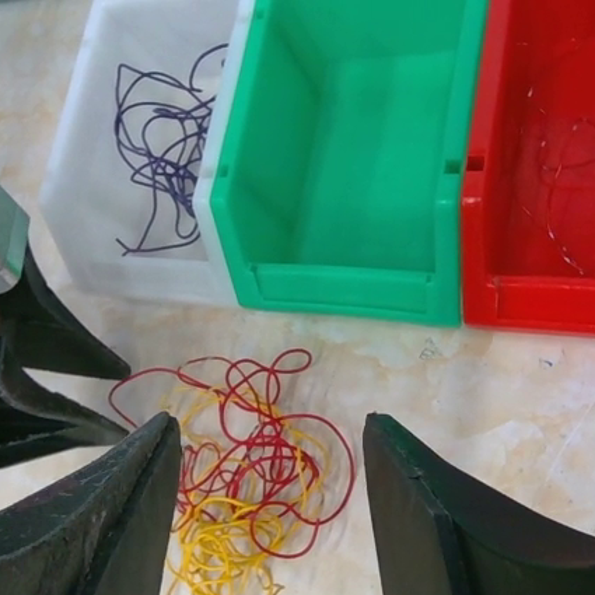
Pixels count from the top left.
> Which way should the camera pan to bring the white bin at (102, 210) to the middle of the frame: right or left?
(a) left
(b) right
(a)
> Stitching this image onto the right end of a panorama, would the white bin at (102, 210) sit nearer the stitch line than the far edge?
(a) no
(b) yes
(b)
